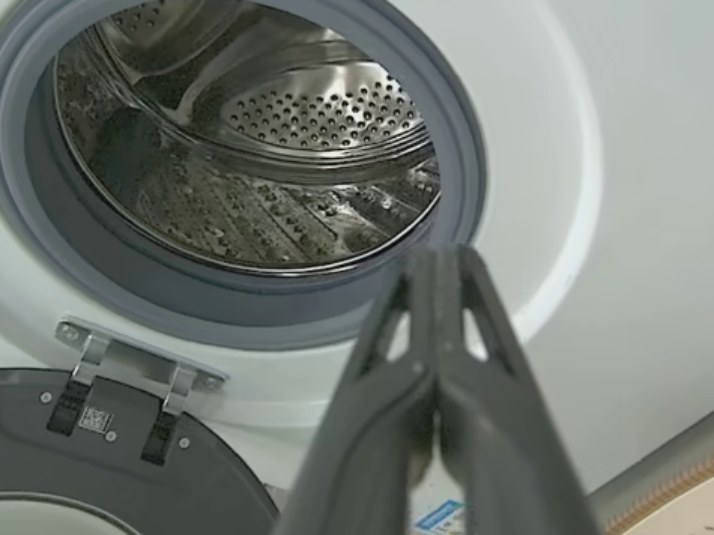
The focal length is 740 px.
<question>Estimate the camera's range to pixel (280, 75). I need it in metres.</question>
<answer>Pixel (280, 75) sits about 0.886 metres away.</answer>
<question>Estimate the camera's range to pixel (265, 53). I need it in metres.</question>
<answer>Pixel (265, 53) sits about 0.868 metres away.</answer>
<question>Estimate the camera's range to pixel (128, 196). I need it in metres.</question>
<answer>Pixel (128, 196) sits about 0.657 metres away.</answer>
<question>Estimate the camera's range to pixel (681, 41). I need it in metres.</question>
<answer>Pixel (681, 41) sits about 0.403 metres away.</answer>
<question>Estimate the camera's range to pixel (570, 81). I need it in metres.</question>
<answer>Pixel (570, 81) sits about 0.443 metres away.</answer>
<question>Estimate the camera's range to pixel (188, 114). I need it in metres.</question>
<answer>Pixel (188, 114) sits about 0.934 metres away.</answer>
